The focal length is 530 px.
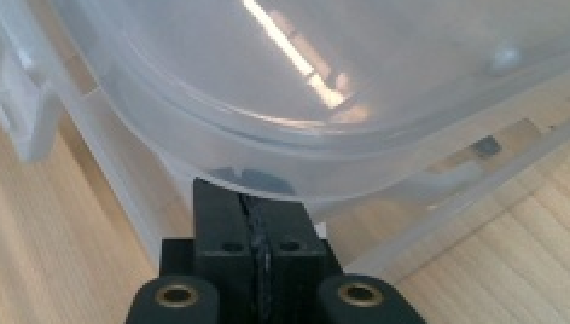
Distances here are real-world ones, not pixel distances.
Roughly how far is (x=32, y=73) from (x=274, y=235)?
0.479 feet

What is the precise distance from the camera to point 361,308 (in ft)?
0.23

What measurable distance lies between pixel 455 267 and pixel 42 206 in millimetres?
206

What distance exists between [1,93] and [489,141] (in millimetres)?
235

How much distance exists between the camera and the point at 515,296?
0.784ft

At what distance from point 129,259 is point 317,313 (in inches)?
7.74

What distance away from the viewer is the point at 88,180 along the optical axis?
271 mm

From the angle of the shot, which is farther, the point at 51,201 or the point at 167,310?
the point at 51,201

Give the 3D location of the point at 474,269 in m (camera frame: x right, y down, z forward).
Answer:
(0.081, 0.047, 0.244)

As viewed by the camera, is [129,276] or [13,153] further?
[13,153]

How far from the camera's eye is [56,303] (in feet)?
0.79

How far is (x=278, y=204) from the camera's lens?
0.10 m

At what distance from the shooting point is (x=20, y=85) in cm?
22.1

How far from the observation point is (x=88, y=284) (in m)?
0.24

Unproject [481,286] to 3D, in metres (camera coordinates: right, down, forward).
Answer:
(0.083, 0.054, 0.241)

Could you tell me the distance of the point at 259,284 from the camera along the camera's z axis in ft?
0.28

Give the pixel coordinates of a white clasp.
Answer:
(15, 83)

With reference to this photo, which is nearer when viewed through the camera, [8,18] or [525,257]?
[8,18]
